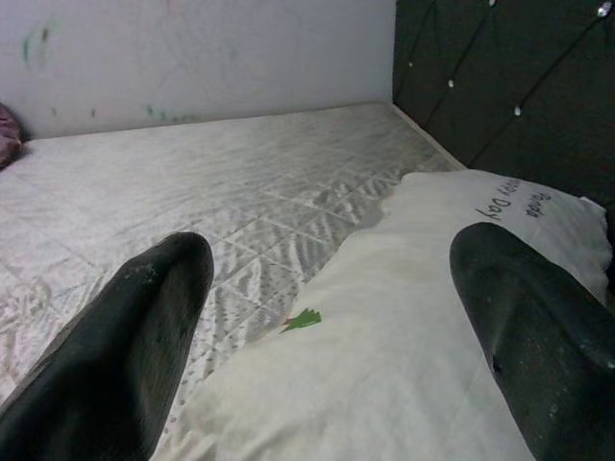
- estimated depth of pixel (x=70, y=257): 0.746 metres
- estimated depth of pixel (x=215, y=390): 0.374 metres
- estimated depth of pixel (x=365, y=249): 0.474 metres
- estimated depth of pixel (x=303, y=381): 0.336 metres
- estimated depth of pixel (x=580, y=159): 0.603 metres
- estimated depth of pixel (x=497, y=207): 0.489 metres
